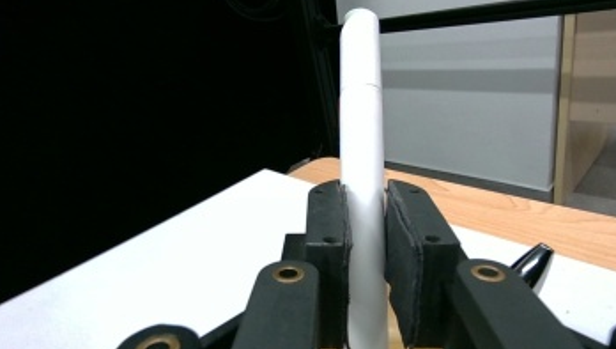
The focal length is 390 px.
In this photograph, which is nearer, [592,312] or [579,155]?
[592,312]

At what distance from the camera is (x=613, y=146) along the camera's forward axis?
1576 millimetres

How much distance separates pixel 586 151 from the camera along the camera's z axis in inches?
54.38

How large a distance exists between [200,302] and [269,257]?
0.213 feet

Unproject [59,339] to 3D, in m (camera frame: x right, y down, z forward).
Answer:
(-0.186, 0.123, 0.292)

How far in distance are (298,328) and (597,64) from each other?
133.0cm

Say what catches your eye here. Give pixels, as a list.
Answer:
- white tube (363, 110)

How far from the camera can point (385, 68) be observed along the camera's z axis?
4.962 feet

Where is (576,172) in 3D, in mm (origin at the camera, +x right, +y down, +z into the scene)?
(971, -7, 1331)

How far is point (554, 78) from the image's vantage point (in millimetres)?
1113

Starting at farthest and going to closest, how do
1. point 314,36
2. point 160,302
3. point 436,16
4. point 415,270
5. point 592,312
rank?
point 314,36 → point 436,16 → point 160,302 → point 592,312 → point 415,270

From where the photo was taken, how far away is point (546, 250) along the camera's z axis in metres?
0.076

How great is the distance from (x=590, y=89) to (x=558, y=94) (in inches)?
3.24

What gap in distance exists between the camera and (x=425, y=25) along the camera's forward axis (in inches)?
40.05

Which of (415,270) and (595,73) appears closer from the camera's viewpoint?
(415,270)

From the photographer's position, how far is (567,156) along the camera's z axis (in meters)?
1.224

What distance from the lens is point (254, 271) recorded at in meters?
0.313

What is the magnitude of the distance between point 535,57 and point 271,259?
1152mm
